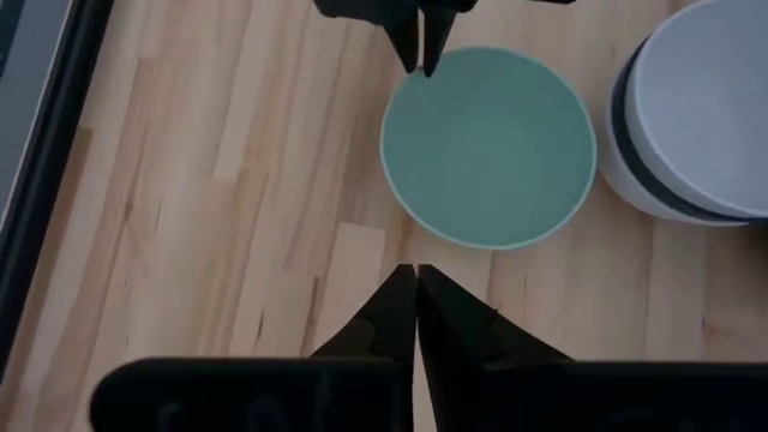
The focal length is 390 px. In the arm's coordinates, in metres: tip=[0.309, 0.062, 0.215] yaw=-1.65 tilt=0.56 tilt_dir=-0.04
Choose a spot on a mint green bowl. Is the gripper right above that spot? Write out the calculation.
Mint green bowl: at (489, 151)
Going straight down, the gripper lands at: (406, 297)
Gap right in the picture ~ 0.067 m
Gap up in the picture ~ 0.115 m
Picture right, in the arm's axes = (cos(yaw), sin(yaw)) = (cos(-1.65), sin(-1.65)) = (-0.079, -0.997)
Picture up, in the arm's axes = (-sin(yaw), cos(yaw)) = (0.997, -0.079)
Move = gap right * picture right + gap up * picture up = 0.067 * (-0.079, -0.997) + 0.115 * (0.997, -0.079) = (0.109, -0.076) m
New position = tip + move = (0.309, 0.062) + (0.109, -0.076) = (0.418, -0.014) m
Length of the move = sqrt(0.109**2 + (-0.076)**2) = 0.133 m
Lined up (within 0.02 m)? 0.133 >= 0.02, so no
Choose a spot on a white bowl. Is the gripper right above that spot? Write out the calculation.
White bowl: at (697, 94)
Going straight down, the gripper lands at: (406, 297)
Gap right in the picture ~ 0.203 m
Gap up in the picture ~ 0.137 m
Picture right, in the arm's axes = (cos(yaw), sin(yaw)) = (cos(-1.65), sin(-1.65)) = (-0.079, -0.997)
Picture up, in the arm's axes = (-sin(yaw), cos(yaw)) = (0.997, -0.079)
Move = gap right * picture right + gap up * picture up = 0.203 * (-0.079, -0.997) + 0.137 * (0.997, -0.079) = (0.121, -0.213) m
New position = tip + move = (0.309, 0.062) + (0.121, -0.213) = (0.430, -0.151) m
Length of the move = sqrt(0.121**2 + (-0.213)**2) = 0.245 m
Lined up (within 0.02 m)? 0.245 >= 0.02, so no
